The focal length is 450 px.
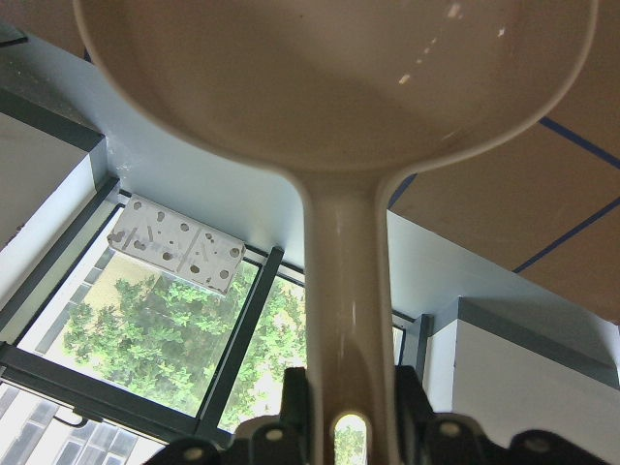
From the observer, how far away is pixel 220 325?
82.02 inches

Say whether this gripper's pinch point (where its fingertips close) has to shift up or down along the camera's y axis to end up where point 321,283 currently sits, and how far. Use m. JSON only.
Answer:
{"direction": "up", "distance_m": 0.041}

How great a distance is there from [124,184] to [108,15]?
2.10m

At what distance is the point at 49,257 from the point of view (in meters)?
1.90

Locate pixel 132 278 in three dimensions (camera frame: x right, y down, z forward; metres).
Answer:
(-0.839, 0.206, 2.090)

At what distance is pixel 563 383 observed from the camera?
200.4 centimetres

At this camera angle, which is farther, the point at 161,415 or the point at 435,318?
the point at 435,318

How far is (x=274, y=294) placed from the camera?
2.18m

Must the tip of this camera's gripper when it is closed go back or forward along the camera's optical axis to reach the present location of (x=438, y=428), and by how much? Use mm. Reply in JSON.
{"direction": "back", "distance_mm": 47}

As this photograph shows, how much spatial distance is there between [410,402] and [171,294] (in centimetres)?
209.9

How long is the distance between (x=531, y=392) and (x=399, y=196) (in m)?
1.70

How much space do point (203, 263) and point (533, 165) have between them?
178.8 cm

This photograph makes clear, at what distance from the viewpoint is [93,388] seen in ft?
5.89

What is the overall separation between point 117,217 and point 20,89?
677mm

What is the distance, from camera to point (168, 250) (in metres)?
2.14

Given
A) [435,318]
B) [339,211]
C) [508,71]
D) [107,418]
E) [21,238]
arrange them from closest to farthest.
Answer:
[339,211] → [508,71] → [21,238] → [107,418] → [435,318]

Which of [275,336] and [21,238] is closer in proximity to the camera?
[21,238]

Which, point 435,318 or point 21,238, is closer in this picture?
point 21,238

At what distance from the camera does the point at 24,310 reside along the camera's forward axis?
1796 mm

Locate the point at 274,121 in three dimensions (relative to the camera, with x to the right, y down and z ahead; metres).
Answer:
(-0.018, -0.054, 0.213)

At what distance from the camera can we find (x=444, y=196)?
63.4 cm

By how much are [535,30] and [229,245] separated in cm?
206.7

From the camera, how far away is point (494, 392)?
191.0 cm

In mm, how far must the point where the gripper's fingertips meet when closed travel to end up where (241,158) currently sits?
95

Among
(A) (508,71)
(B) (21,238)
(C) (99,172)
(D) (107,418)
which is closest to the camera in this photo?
(A) (508,71)

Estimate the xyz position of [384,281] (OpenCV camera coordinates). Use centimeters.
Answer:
(2.4, 1.6, 15.3)

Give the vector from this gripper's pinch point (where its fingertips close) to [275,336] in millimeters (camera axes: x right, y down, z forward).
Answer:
(-185, 419, 1932)
